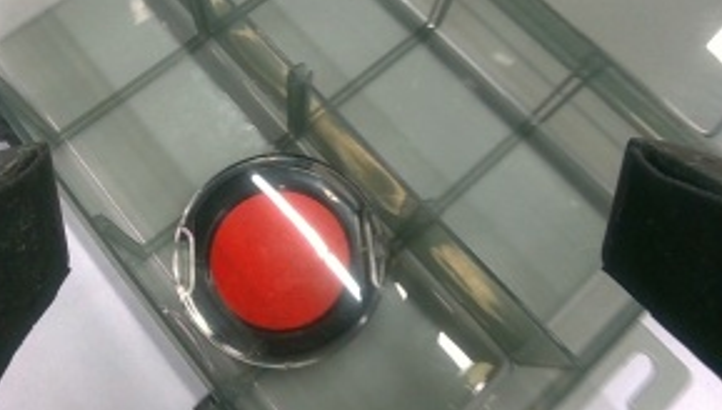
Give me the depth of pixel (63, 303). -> approximately 15.4 centimeters
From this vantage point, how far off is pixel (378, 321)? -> approximately 16.3 centimeters
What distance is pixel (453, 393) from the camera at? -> approximately 16.0 centimeters
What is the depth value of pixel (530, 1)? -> approximately 15.8 centimeters
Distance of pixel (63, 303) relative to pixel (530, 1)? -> approximately 16.2 centimeters
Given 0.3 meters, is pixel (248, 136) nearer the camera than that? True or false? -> true
